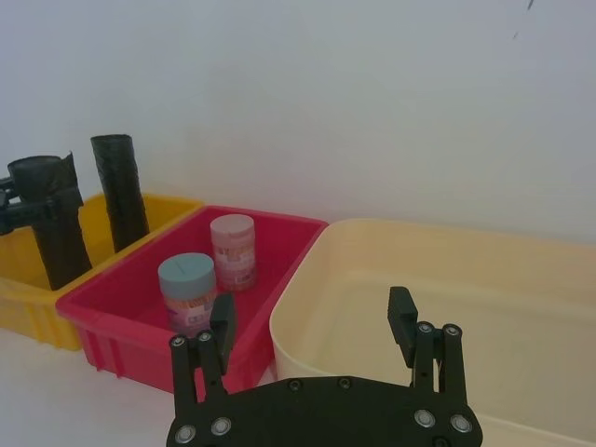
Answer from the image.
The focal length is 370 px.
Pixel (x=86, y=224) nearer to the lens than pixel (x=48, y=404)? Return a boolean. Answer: False
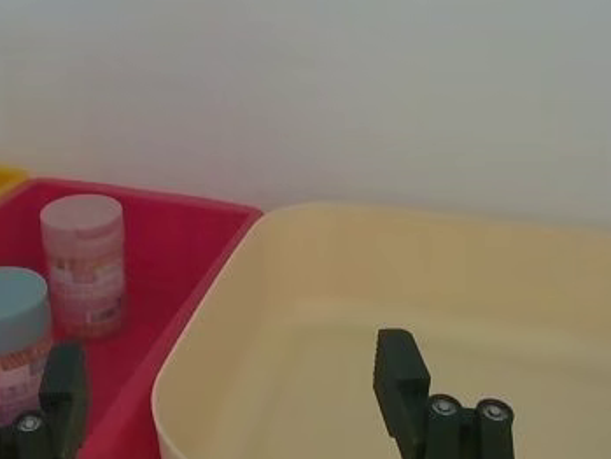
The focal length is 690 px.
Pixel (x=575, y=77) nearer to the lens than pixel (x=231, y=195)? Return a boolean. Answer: True
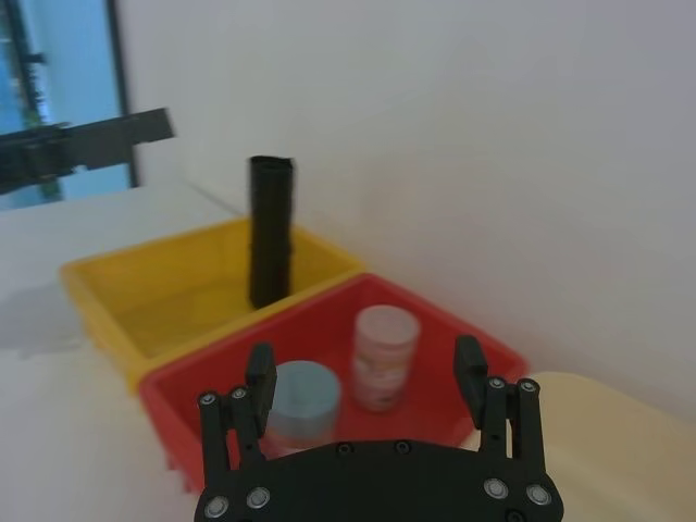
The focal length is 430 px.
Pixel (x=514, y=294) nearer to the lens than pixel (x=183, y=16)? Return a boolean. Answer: True
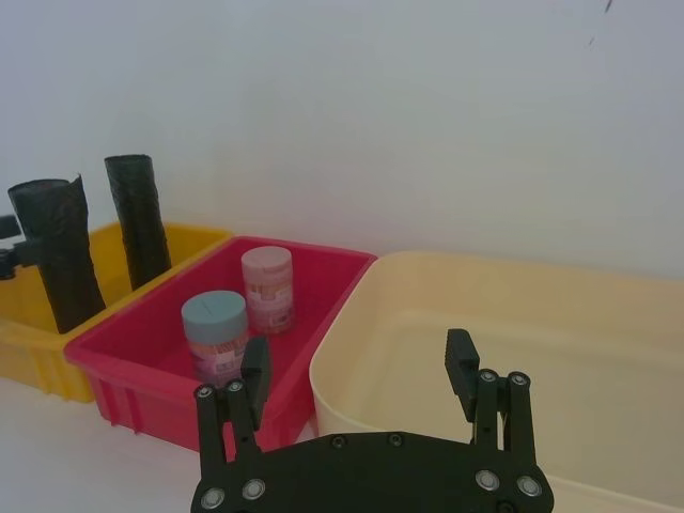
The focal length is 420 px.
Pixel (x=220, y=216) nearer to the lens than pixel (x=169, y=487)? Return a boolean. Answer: False
